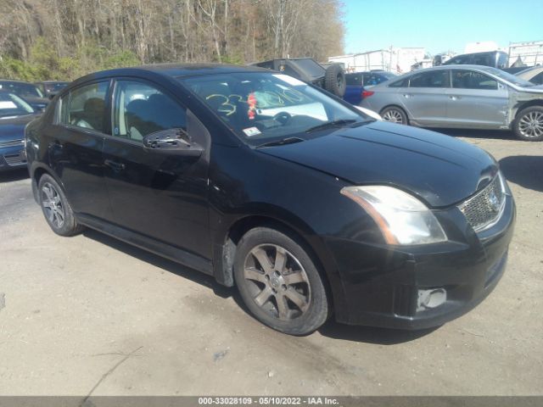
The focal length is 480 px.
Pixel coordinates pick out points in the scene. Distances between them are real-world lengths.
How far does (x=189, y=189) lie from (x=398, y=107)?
7869 mm

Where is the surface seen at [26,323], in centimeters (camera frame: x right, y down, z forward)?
(-179, 88, 349)

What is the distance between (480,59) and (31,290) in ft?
64.3

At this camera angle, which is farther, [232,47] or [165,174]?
[232,47]

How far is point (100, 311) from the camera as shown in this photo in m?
3.60

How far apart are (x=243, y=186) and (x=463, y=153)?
1549 millimetres

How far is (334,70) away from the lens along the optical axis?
9867 mm

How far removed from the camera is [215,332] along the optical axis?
323 cm

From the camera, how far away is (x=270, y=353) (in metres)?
2.97

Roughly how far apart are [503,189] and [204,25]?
106 ft

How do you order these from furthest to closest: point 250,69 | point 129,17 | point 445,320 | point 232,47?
point 232,47, point 129,17, point 250,69, point 445,320

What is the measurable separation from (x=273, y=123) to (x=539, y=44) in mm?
28553

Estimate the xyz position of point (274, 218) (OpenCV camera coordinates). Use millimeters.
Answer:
(18, 89, 2865)

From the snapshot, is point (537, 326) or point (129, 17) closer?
point (537, 326)

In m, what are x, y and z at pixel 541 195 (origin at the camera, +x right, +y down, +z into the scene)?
(3.15, -0.09, 5.55)

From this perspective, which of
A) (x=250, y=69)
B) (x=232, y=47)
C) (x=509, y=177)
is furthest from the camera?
(x=232, y=47)

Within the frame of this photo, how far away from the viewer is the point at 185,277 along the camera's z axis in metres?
4.05

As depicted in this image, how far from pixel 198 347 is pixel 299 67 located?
10012 millimetres

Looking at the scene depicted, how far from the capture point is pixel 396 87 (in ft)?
33.7

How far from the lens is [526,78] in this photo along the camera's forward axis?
38.1 ft

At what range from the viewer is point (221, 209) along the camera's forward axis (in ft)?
10.3

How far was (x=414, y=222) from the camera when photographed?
8.50 ft
